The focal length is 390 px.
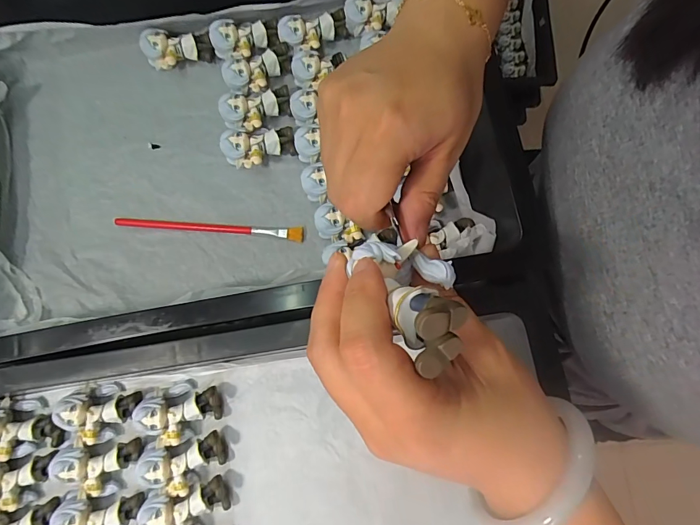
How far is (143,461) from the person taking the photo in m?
0.29

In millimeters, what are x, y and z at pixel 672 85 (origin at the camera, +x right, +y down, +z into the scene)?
(162, -89, 198)

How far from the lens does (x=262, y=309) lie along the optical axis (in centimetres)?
25.0

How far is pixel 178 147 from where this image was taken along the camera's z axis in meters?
0.36

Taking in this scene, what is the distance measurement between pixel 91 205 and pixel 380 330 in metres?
0.34

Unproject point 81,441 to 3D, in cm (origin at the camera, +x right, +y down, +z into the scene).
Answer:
(-20.5, 13.7, 30.1)

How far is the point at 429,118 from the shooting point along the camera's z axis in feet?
0.52

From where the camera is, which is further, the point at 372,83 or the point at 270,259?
the point at 270,259

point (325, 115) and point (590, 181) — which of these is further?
point (590, 181)

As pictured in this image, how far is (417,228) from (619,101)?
0.15 metres

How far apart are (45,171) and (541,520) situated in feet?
1.46

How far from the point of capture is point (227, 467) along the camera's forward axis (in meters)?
0.31

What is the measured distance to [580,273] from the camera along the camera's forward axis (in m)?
0.23

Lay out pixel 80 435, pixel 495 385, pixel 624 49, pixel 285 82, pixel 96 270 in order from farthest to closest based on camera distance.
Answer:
pixel 285 82, pixel 96 270, pixel 80 435, pixel 624 49, pixel 495 385

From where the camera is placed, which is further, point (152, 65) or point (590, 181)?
point (152, 65)

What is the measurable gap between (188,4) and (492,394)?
376 mm

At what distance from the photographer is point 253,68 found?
1.152 ft

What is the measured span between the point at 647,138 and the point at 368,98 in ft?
0.52

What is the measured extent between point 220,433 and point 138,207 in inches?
8.18

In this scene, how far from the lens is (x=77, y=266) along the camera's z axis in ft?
1.12

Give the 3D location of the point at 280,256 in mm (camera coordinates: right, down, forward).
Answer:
(-61, -6, 344)

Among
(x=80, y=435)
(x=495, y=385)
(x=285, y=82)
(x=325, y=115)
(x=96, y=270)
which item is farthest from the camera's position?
(x=285, y=82)

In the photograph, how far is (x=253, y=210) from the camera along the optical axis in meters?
0.35
